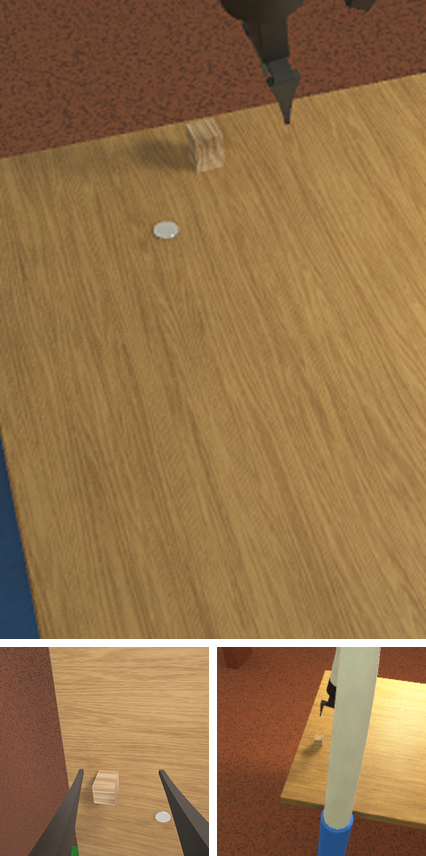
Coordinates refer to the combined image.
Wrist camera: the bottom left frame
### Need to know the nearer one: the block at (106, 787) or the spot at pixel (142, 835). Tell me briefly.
I'd say the block at (106, 787).

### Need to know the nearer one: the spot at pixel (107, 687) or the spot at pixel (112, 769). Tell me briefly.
I'd say the spot at pixel (107, 687).

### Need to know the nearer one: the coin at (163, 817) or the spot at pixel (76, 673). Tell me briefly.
I'd say the spot at pixel (76, 673).

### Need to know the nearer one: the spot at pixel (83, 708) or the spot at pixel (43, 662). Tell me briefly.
I'd say the spot at pixel (83, 708).

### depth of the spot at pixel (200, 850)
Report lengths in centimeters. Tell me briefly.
The spot at pixel (200, 850) sits about 6.2 centimeters away.

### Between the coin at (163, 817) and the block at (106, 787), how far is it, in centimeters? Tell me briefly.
They're about 11.7 centimeters apart.

